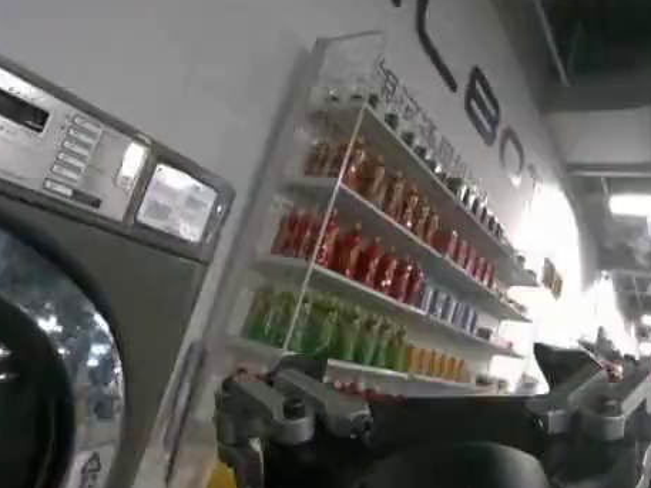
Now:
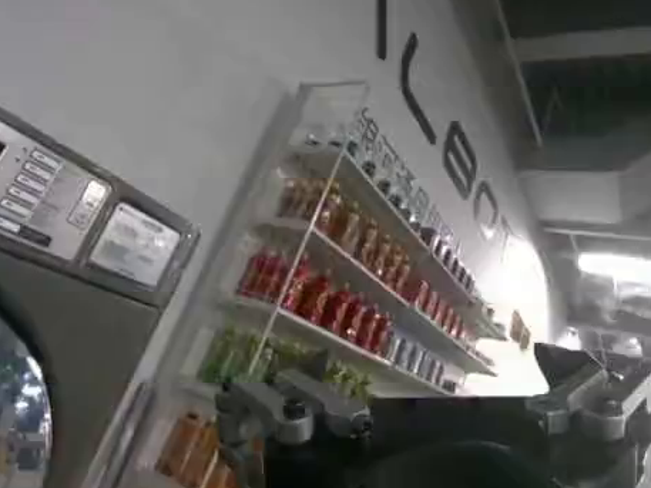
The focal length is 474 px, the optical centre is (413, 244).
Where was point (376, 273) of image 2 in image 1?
[406, 226]
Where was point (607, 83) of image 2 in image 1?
[636, 12]
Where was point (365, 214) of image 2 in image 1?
[390, 167]
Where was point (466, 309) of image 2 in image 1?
[497, 257]
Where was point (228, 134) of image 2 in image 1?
[250, 96]
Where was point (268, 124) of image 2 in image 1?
[288, 82]
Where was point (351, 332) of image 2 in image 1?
[385, 284]
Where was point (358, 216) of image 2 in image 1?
[384, 170]
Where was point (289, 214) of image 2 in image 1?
[316, 171]
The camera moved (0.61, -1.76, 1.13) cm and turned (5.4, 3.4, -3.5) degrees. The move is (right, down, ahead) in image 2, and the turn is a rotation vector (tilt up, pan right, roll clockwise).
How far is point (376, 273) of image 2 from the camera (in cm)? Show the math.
Match in image 1: (406, 226)
Lens distortion: small
With the camera's turn undone = (406, 226) rotated by (-5.4, -3.4, 3.5) degrees = (378, 269)
Parallax in y = 269 - 273 = -4 px, too small to triangulate
Depth ≈ 220.3 cm
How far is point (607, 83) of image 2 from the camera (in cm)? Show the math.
Match in image 1: (636, 12)
Lens distortion: small
With the camera's turn undone = (636, 12) rotated by (-5.4, -3.4, 3.5) degrees = (606, 82)
Parallax in x = 606 - 607 = -1 px, too small to triangulate
Depth ≈ 454.5 cm
